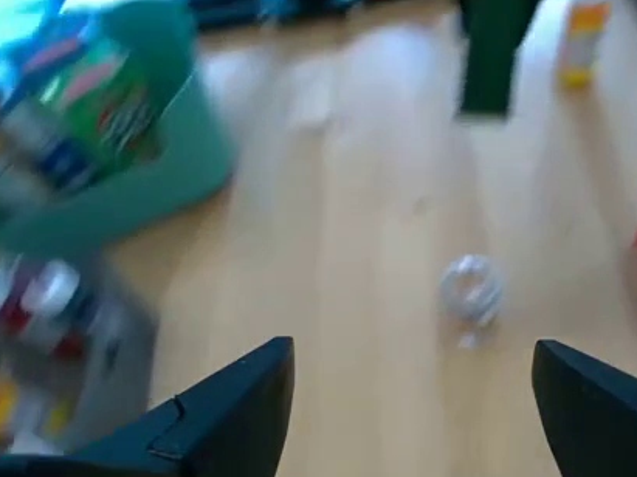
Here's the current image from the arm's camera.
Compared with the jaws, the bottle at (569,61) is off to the right.
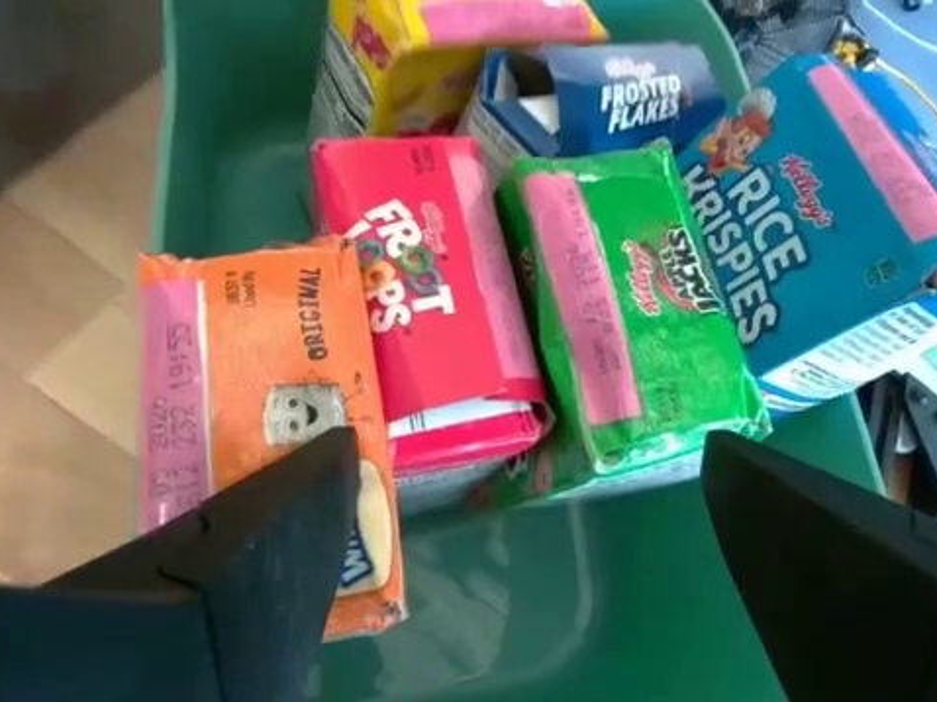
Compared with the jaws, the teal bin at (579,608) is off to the right.
